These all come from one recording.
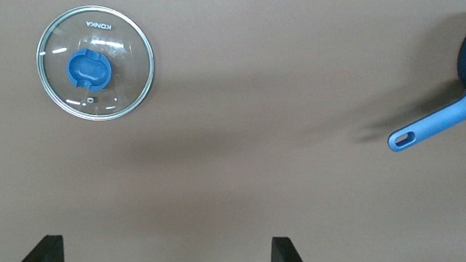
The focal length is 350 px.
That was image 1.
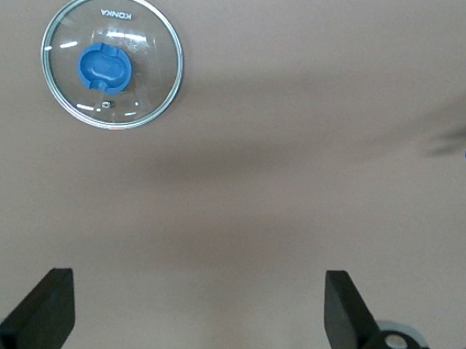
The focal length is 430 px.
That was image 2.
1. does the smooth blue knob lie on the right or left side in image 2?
left
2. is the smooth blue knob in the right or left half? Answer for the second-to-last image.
left
